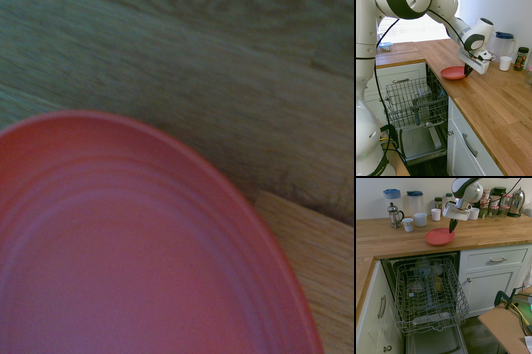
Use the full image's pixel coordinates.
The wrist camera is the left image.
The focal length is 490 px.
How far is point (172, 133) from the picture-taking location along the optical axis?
20.9 centimetres

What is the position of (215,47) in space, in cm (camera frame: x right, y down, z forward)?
(1.6, -5.4, 20.4)

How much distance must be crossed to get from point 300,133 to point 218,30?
5.5 centimetres

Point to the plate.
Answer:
(122, 262)

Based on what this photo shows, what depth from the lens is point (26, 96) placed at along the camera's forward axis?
236mm

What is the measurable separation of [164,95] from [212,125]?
0.026 m

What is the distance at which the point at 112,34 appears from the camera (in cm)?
22.1

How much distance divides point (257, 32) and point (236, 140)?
4.5 centimetres

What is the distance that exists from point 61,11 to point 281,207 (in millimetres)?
136

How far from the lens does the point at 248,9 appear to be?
19.9 centimetres

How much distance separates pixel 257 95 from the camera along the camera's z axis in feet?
0.645

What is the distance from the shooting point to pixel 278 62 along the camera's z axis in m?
0.194

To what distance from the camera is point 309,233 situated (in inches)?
7.42

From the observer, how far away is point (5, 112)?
24.0 centimetres

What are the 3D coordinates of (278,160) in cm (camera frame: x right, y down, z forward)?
(4.0, -0.6, 19.3)
